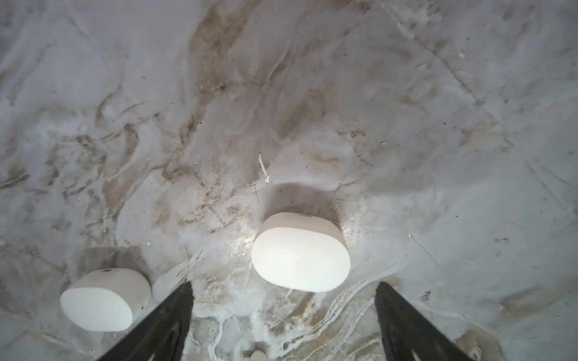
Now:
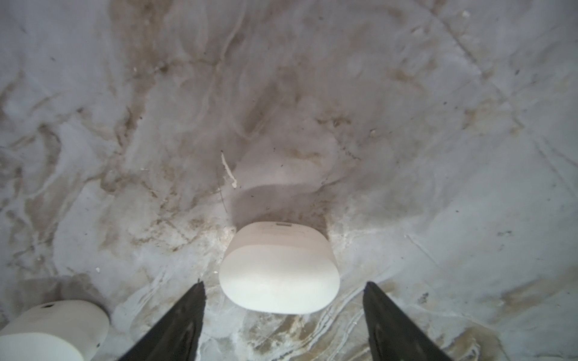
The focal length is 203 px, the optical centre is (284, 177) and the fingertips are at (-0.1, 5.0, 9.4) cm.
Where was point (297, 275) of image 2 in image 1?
[315, 256]
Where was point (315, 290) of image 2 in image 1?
[331, 271]
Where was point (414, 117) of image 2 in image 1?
[418, 133]
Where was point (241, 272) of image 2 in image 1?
[268, 250]
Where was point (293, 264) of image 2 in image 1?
[313, 247]
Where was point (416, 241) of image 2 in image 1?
[419, 240]
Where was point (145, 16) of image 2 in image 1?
[214, 49]
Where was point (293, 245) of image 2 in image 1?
[314, 230]
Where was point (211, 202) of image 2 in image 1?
[246, 193]
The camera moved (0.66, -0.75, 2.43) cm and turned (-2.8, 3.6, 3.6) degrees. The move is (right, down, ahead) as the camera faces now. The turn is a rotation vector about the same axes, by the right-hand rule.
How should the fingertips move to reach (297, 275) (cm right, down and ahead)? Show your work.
In image 1: (315, 256)
Lens distortion: small
Without the rotation = (315, 256) rotated by (2.8, -3.6, -3.6) degrees = (306, 243)
Parallax in y = 243 - 275 = -32 px
Pixels from centre = 243 - 177 = 66 px
Depth = (focal length × move down - pixels from centre × move ahead) / parallax = (203 × (-0.75) - 66 × 2.43) / (-32) = (-152.25 - 160.38) / (-32) = -312.63 / (-32) = 9.8 cm
Right of the camera ≈ 0.6 cm
Down from the camera ≈ 4.4 cm
Offset = (right, down, depth) - fingertips = (0.6, 4.4, 9.8) - (-0.1, 5.0, 9.4) = (0.7, -0.6, 0.4) cm
Would closing now pinch that exact spot? maybe
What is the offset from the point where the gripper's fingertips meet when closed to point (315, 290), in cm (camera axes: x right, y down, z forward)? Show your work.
In image 1: (331, 271)
Lens distortion: small
Without the rotation = (331, 271) rotated by (2.8, -3.6, -3.6) degrees = (322, 255)
Parallax in y = 255 - 290 = -35 px
Pixels from centre = 255 - 177 = 78 px
Depth = (focal length × move down - pixels from centre × move ahead) / parallax = (203 × (-0.75) - 78 × 2.43) / (-35) = (-152.25 - 189.54) / (-35) = -341.79 / (-35) = 9.8 cm
Right of the camera ≈ 1.5 cm
Down from the camera ≈ 5.1 cm
Offset = (right, down, depth) - fingertips = (1.5, 5.1, 9.8) - (-0.1, 5.0, 9.4) = (1.6, 0.1, 0.4) cm
Would closing now pinch that exact spot? yes
